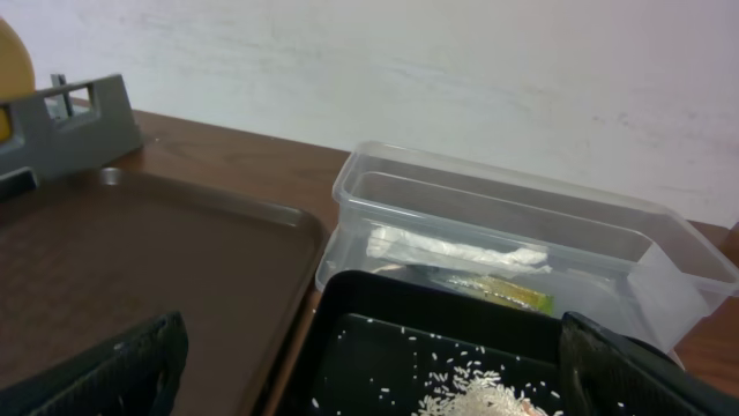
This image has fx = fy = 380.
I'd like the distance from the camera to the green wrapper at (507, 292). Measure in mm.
331 mm.

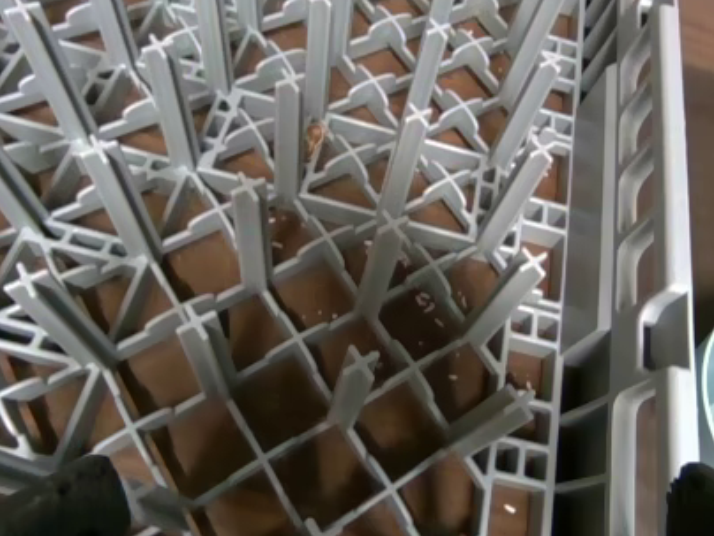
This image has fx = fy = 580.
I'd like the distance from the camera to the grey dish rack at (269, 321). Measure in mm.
275 mm.

